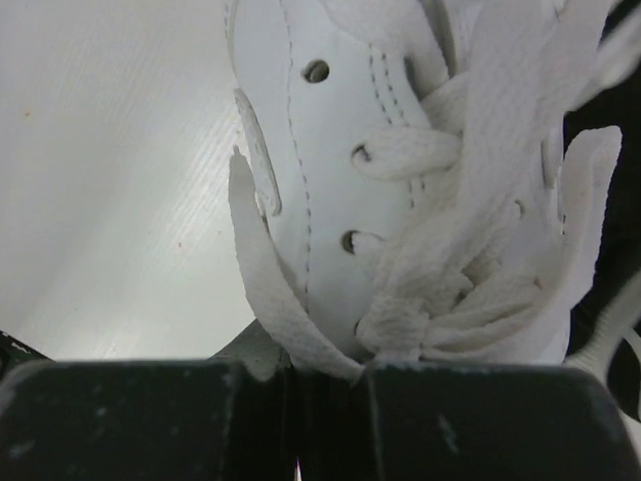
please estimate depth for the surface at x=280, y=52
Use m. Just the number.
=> 0.085
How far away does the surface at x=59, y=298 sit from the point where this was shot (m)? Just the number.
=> 0.342
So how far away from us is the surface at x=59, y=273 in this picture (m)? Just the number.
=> 0.335
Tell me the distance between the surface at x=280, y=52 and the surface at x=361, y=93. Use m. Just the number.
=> 0.021
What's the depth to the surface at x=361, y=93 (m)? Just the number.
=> 0.079
